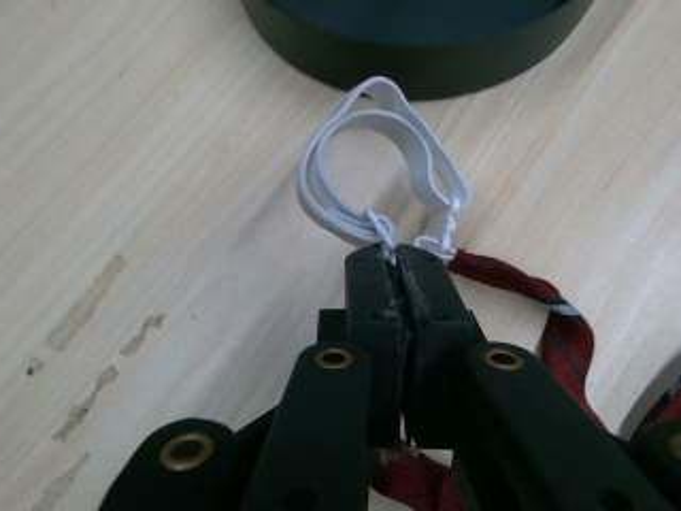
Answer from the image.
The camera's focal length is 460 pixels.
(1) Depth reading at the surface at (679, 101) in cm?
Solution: Roughly 16.1 centimeters.
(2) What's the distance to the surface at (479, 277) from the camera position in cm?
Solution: I'd say 15.0 centimeters.
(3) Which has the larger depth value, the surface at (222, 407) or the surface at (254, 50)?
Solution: My answer is the surface at (254, 50).
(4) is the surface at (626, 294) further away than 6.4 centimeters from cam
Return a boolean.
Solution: True
